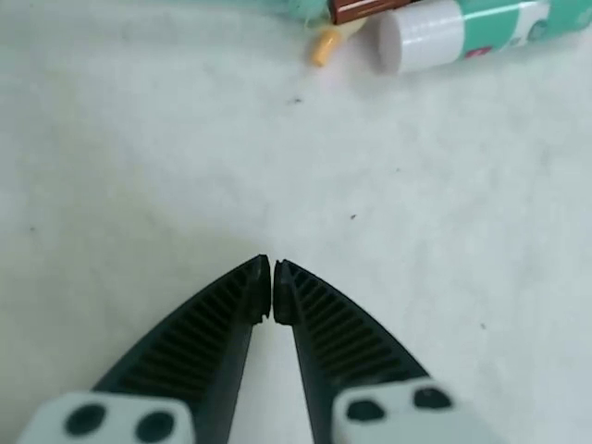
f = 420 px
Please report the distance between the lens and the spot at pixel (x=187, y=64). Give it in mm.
The depth is 172 mm.
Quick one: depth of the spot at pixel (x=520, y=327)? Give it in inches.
Estimated at 6.7 in.
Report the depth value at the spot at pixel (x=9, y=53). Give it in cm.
The camera is 16.6 cm from the spot at pixel (x=9, y=53).
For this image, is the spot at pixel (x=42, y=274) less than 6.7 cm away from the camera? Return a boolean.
False
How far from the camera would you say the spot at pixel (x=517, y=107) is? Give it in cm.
Depth: 18.5 cm.
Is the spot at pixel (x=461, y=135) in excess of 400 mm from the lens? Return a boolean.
False
